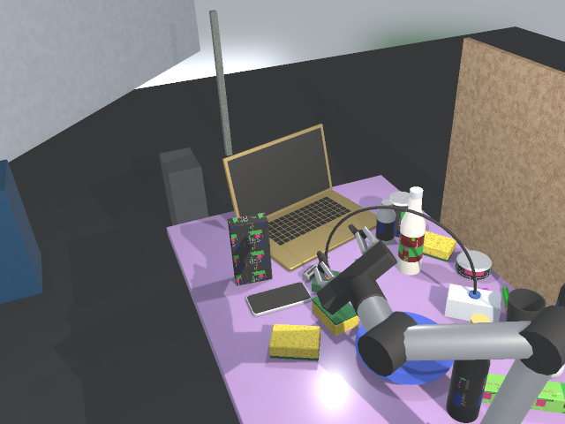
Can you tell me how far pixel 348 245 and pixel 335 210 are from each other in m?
0.160

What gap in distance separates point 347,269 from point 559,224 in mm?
929

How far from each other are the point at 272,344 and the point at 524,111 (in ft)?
3.171

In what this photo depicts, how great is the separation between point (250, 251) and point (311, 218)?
32.0 cm

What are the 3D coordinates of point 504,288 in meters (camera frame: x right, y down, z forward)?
(0.530, 0.182, 1.291)

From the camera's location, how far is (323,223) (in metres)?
1.561

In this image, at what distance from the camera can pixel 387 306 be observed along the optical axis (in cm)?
75.4

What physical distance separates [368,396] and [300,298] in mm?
310

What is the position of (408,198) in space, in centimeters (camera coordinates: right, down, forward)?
(34.1, -3.7, 146.9)

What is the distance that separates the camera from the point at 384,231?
145.4 centimetres

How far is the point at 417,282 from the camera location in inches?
52.89

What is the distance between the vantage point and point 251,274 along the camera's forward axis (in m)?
1.355

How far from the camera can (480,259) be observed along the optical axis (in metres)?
1.352

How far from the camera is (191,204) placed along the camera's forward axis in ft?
9.612

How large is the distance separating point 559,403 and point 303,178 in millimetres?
907

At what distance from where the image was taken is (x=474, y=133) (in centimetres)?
173.6

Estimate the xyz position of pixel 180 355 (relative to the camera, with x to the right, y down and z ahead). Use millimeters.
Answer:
(-446, 629, 2391)

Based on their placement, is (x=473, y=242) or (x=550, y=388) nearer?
(x=550, y=388)

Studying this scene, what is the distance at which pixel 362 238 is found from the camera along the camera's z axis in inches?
34.58
